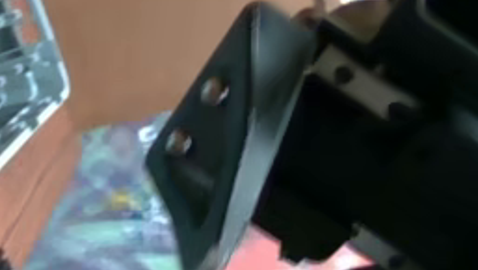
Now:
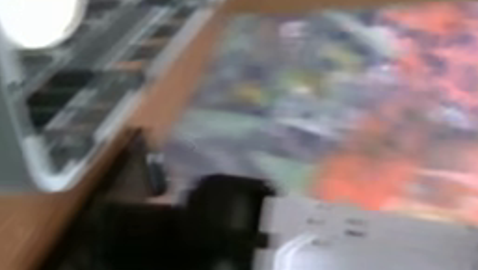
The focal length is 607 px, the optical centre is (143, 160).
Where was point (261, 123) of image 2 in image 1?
[140, 226]
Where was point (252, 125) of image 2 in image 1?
[132, 229]
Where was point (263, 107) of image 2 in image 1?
[139, 209]
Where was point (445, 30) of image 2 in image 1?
hidden
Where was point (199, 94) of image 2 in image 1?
[76, 208]
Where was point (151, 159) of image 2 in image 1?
out of view
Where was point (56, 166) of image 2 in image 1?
out of view
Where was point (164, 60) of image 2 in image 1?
out of view
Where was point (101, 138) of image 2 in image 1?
out of view
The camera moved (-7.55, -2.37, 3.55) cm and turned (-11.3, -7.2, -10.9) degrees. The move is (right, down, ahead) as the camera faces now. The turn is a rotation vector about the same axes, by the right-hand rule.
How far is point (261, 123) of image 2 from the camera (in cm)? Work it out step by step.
Same point in image 1: (140, 226)
Lens distortion: small
With the camera's turn undone = (140, 226) rotated by (11.3, 7.2, 10.9) degrees = (215, 112)
Parallax in x = 215 - 261 = -46 px
Pixels from centre = 215 - 143 = 72 px
Depth = (focal length · move right - pixels from centre · move ahead) / parallax = (607 · (-7.55) - 72 · 3.55) / (-46) = (-4582.85 - 255.6) / (-46) = -4838.45 / (-46) = 105.2 cm
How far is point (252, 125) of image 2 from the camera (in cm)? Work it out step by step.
Same point in image 1: (132, 229)
Lens distortion: small
With the camera's turn undone = (132, 229) rotated by (11.3, 7.2, 10.9) degrees = (207, 113)
Parallax in x = 207 - 252 = -45 px
Pixels from centre = 207 - 143 = 64 px
Depth = (focal length · move right - pixels from centre · move ahead) / parallax = (607 · (-7.55) - 64 · 3.55) / (-45) = (-4582.85 - 227.2) / (-45) = -4810.05 / (-45) = 106.9 cm
